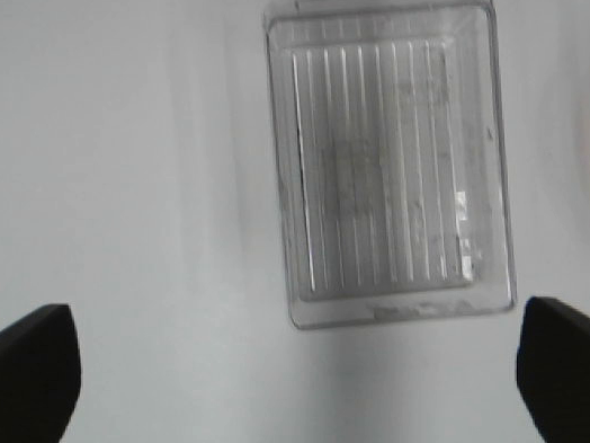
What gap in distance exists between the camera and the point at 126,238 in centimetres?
37.0

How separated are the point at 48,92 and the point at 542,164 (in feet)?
1.084

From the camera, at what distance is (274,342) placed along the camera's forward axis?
373mm

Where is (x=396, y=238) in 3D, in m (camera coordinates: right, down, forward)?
(0.068, 0.011, 0.374)

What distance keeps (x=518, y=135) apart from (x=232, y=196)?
196 millimetres

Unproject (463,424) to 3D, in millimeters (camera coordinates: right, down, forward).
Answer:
(111, 133, 375)

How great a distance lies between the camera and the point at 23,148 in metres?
0.367

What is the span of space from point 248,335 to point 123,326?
0.082 m

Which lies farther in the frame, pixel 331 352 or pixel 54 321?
pixel 331 352

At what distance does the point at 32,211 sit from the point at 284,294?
17.4 centimetres

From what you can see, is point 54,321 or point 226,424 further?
point 226,424

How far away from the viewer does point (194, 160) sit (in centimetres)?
36.9

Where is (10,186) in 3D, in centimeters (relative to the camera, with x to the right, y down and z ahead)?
(-18.6, -2.3, 36.8)

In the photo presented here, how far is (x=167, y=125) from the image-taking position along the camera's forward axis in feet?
1.207

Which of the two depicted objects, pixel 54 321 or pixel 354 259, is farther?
pixel 354 259

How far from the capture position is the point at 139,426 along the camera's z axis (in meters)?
0.373

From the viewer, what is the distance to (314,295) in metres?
0.374

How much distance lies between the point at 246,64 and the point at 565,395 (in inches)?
12.07

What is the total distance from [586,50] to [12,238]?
1.308 ft

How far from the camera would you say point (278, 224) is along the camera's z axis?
372 mm

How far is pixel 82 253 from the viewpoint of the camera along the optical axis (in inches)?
14.55
